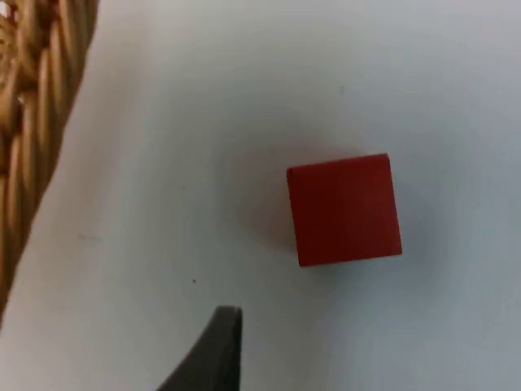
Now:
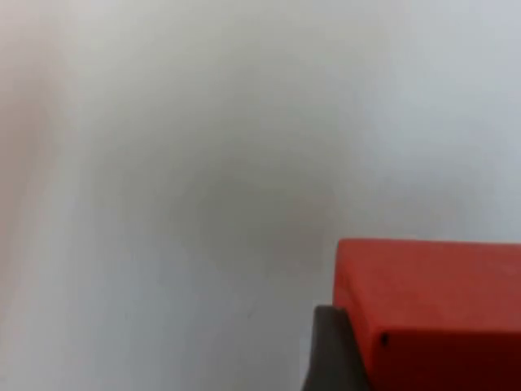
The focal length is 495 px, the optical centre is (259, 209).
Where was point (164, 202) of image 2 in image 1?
[202, 111]
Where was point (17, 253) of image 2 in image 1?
[108, 154]
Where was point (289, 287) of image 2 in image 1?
[286, 163]
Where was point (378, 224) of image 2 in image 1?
[341, 113]
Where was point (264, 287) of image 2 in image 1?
[270, 164]
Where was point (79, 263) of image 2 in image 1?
[148, 157]
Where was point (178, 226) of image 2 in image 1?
[211, 127]
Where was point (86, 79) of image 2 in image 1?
[152, 35]
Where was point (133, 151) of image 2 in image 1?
[181, 78]
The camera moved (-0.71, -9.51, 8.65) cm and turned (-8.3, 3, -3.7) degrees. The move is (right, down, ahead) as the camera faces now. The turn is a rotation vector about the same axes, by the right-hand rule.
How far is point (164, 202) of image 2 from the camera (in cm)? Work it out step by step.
In image 1: (202, 111)
Lens distortion: small
With the camera's turn undone = (202, 111) rotated by (8.3, -3, 3.7) degrees = (182, 28)
Disparity in y = 28 - 202 = -174 px
Pixels from centre = 28 - 209 = -181 px
Depth = (focal length * move down - pixels from centre * move ahead) / disparity = (495 * (-9.51) - (-181) * 8.65) / (-174) = (-4707.45 - (-1565.65)) / (-174) = -3141.8 / (-174) = 18.1 cm
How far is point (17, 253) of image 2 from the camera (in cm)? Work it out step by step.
In image 1: (108, 154)
Lens distortion: small
With the camera's turn undone = (108, 154) rotated by (8.3, -3, 3.7) degrees = (81, 67)
Disparity in y = 67 - 253 = -186 px
Pixels from centre = 67 - 209 = -142 px
Depth = (focal length * move down - pixels from centre * move ahead) / disparity = (495 * (-9.51) - (-142) * 8.65) / (-186) = (-4707.45 - (-1228.3)) / (-186) = -3479.15 / (-186) = 18.7 cm
